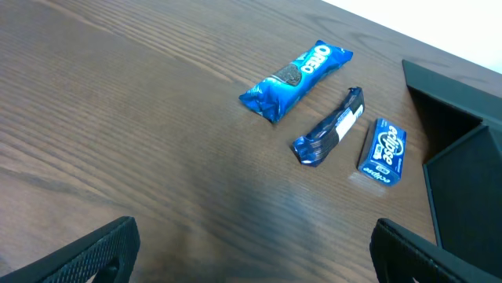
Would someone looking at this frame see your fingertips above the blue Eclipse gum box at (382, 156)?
No.
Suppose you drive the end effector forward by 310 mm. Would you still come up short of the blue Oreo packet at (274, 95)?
No.
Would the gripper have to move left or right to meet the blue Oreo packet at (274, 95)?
Right, no doubt.
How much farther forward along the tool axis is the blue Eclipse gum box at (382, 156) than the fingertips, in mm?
Approximately 163 mm.
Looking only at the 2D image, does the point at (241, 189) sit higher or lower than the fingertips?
The point at (241, 189) is higher in the 2D image.
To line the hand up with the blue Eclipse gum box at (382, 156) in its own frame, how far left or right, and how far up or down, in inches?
Shift 5.4 in to the right and 2.3 in down.
